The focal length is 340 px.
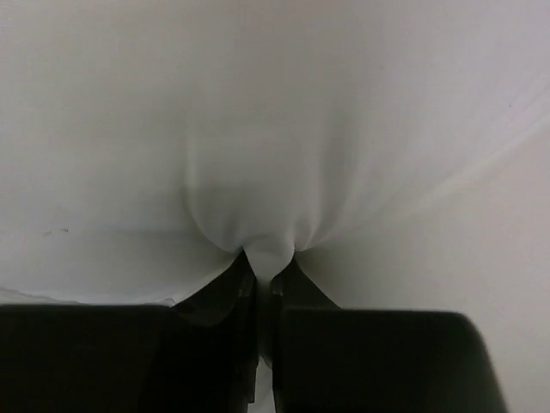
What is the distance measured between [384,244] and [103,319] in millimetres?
128

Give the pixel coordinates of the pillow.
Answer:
(275,120)

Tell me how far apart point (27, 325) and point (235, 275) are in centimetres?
6.8

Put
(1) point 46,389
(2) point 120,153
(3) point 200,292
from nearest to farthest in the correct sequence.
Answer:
1. (1) point 46,389
2. (3) point 200,292
3. (2) point 120,153

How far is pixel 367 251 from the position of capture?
0.476ft

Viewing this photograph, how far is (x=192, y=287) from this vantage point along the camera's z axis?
0.477 ft

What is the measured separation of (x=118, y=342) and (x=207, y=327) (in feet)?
0.038

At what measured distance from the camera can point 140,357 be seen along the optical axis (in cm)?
3.1

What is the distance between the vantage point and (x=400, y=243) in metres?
0.145

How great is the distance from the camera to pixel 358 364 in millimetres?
30

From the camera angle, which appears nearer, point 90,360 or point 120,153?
point 90,360

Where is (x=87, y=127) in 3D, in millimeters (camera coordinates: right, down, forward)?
(-69, -27, 118)

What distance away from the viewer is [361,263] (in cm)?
14.6

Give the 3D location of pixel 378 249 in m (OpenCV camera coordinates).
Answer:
(0.041, 0.020, 0.145)

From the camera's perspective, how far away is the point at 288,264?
109mm

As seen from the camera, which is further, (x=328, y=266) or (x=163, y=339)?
(x=328, y=266)

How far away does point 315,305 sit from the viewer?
79 millimetres
